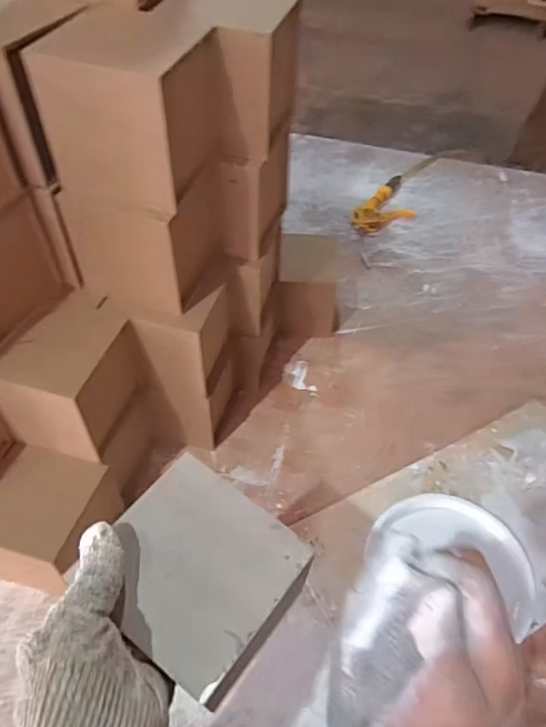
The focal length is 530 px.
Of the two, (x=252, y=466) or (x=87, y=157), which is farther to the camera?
(x=252, y=466)

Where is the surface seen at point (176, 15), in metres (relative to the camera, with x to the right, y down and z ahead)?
(-0.079, -0.289, 0.464)

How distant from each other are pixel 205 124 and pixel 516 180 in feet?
2.755

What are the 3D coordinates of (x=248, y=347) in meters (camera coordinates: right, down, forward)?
(-0.033, -0.021, 0.723)

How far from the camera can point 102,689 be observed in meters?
0.247

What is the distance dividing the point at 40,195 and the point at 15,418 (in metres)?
0.215

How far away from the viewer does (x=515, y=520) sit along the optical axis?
0.628 m

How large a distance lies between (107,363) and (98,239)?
0.119 metres

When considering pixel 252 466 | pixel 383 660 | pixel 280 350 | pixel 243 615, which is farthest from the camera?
pixel 280 350

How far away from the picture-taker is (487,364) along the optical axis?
77.3 cm

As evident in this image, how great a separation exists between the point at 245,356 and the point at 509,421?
1.231 ft

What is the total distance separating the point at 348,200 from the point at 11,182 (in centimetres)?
72.4

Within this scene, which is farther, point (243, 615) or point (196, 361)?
point (196, 361)

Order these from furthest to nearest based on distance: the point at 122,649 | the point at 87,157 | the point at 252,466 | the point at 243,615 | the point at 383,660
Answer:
the point at 252,466 → the point at 87,157 → the point at 243,615 → the point at 122,649 → the point at 383,660

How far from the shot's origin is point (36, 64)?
41.5 cm

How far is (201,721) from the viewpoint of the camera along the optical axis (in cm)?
49.0

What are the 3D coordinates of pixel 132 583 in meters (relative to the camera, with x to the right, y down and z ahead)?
(-0.084, 0.132, 0.310)

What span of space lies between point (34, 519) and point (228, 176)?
17.69 inches

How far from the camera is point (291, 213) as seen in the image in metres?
1.054

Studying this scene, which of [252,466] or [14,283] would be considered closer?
[14,283]

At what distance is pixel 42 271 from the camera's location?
533 millimetres

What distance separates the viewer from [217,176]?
0.549 metres

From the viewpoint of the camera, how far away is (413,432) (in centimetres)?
70.6
